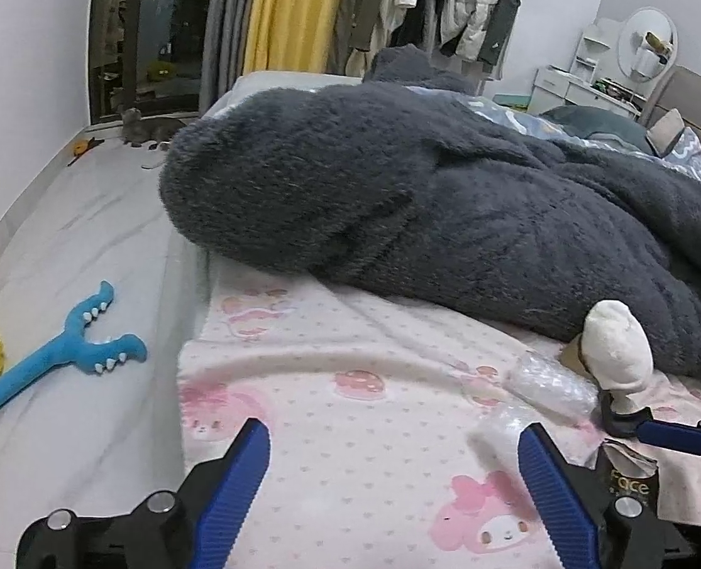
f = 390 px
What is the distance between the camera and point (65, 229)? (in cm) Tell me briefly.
From where the picture was taken, point (65, 229) is about 105.9 cm away.
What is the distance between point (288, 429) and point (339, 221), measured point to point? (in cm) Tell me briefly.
The estimated distance from point (339, 221) to point (288, 429) is 13.5 cm.
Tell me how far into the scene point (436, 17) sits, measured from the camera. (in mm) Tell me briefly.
Along the camera's viewing axis, point (436, 17) is 1564 mm out.
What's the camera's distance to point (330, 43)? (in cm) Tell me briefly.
Measured from the camera, point (330, 43) is 162.9 cm away.
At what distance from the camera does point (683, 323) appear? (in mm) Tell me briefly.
Along the camera's viewing axis, point (683, 323) is 264 mm out.
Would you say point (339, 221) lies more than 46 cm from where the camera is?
no
